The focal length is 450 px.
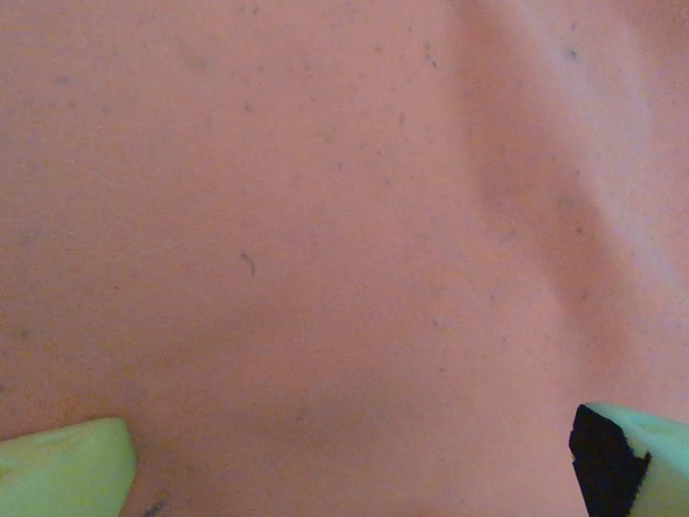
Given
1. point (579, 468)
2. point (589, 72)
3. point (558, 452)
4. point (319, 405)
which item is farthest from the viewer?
point (589, 72)

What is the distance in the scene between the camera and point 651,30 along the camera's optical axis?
20.4cm

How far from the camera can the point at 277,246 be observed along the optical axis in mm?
114

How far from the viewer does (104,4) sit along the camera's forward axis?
3.94 inches

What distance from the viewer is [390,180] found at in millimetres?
132

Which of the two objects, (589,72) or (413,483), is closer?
(413,483)

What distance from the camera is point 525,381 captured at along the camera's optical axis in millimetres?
150

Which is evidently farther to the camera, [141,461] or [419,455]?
[419,455]

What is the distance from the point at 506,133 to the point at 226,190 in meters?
0.100

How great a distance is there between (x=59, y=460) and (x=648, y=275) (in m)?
0.210

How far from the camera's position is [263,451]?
0.108m

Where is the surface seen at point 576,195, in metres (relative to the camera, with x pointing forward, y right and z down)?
(0.170, 0.088, -0.024)

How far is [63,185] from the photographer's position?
94 mm

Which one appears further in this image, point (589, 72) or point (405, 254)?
point (589, 72)

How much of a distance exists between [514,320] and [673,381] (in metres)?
0.097

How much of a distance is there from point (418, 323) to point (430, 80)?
0.249ft

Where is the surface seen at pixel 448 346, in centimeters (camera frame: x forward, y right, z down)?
(13.7, 3.2, 2.7)

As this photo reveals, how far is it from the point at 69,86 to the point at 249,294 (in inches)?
2.36

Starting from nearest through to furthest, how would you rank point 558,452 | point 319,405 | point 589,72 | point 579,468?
1. point 579,468
2. point 319,405
3. point 558,452
4. point 589,72

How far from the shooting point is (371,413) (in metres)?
0.123

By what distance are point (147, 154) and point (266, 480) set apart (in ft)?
0.269

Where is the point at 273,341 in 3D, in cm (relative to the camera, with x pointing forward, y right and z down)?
(11.2, -1.8, 2.1)

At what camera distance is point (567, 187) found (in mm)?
168
